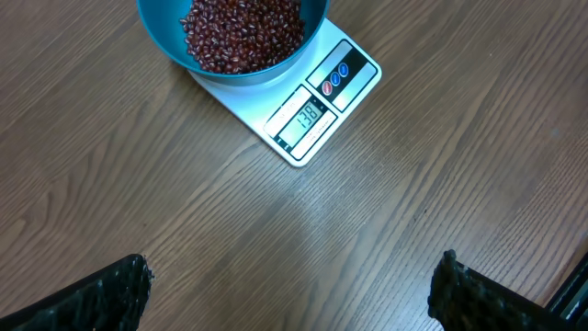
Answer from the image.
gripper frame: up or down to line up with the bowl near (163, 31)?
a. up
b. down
a.

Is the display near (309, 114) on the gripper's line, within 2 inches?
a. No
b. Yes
b.

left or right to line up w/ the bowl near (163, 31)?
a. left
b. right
a.

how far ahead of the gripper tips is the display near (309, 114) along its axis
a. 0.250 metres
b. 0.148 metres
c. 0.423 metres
a.

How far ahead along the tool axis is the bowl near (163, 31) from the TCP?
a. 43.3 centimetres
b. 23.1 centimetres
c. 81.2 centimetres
b.

